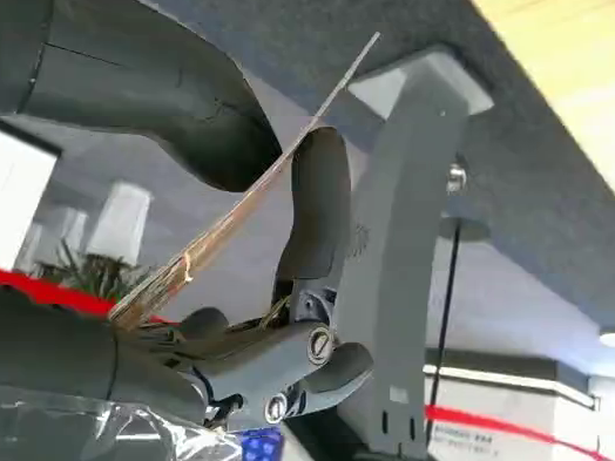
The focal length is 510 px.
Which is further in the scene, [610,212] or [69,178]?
[69,178]

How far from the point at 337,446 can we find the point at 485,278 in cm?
227.3

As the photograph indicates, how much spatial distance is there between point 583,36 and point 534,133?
1514 millimetres

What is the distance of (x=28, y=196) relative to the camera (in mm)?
2309

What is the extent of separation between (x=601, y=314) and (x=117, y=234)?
298.3cm

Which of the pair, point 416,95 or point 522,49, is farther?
point 416,95

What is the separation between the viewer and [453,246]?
2499 millimetres

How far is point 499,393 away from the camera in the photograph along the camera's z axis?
4706 mm

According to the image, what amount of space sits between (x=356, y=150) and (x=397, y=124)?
591 millimetres

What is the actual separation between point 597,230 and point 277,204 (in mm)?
1415

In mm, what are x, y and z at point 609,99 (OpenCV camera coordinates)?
(156, -68, 273)

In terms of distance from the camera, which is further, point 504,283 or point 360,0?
point 504,283

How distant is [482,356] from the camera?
4.974 m

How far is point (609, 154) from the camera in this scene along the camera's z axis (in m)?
0.319

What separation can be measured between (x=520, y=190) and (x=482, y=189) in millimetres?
134

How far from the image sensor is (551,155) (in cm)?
171.8

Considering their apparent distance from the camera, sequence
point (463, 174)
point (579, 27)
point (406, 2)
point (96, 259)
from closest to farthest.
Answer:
point (579, 27) < point (406, 2) < point (463, 174) < point (96, 259)

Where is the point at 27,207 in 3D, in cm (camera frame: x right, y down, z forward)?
(-133.5, -11.2, 232.3)

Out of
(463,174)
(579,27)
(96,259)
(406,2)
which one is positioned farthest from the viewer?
(96,259)

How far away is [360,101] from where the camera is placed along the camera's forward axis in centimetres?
161.7

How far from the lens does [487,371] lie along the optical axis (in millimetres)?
4821

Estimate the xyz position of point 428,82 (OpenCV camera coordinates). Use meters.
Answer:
(0.319, -0.392, 1.370)

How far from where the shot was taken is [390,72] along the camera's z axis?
1.398 m
